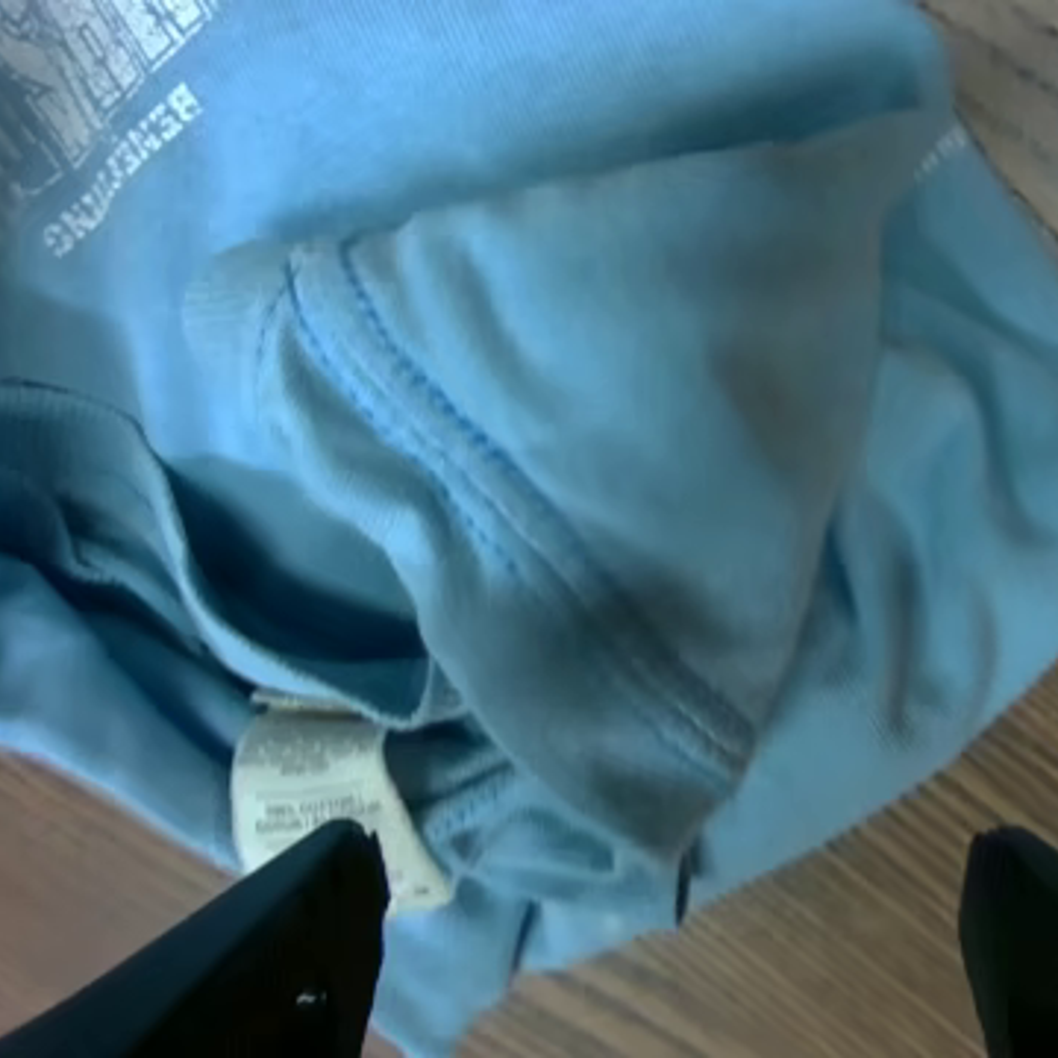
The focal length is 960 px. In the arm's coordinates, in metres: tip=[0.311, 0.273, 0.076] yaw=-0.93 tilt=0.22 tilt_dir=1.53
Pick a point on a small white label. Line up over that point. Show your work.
Small white label: at (310, 753)
Going straight down, the gripper lands at: (715, 718)
Gap right in the picture ≈ -0.064 m
Gap up in the picture ≈ -0.016 m
Picture right, in the arm's axes = (cos(yaw), sin(yaw)) = (cos(-0.93), sin(-0.93)) = (0.598, -0.802)
Picture up, in the arm's axes = (-sin(yaw), cos(yaw)) = (0.802, 0.598)
Move = gap right × picture right + gap up × picture up = -0.064 × (0.598, -0.802) + (-0.016) × (0.802, 0.598) = (-0.051, 0.042) m
Target = tip + move = (0.311, 0.273) + (-0.051, 0.042) = (0.260, 0.315) m
Distance to move = √((-0.051)² + 0.042²) = 0.066 m
Lined up before the move (within 0.02 m)? 0.066 ≥ 0.02, so no
